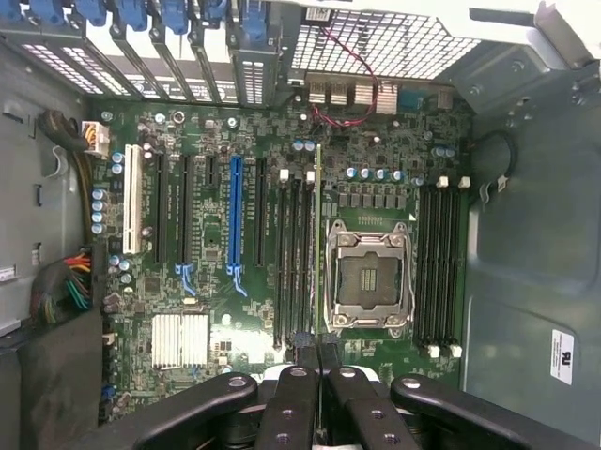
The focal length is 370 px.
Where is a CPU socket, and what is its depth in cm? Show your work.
Pixel: (368, 264)
Endpoints: (369, 232), (369, 327)
Apparent size = 327 - 232 = 95 px
Actual size: about 8.3 cm
Depth = focal length * actual size / apparent size = 370 * 8.3 / 95 = 32.3 cm
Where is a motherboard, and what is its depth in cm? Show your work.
Pixel: (255, 229)
Endpoints: (109, 260), (463, 260)
Apparent size = 463 - 109 = 354 px
Actual size: about 30.4 cm
Depth = focal length * actual size / apparent size = 370 * 30.4 / 354 = 31.8 cm
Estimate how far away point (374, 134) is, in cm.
32.3
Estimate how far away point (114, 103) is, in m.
0.299
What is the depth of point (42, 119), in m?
0.236
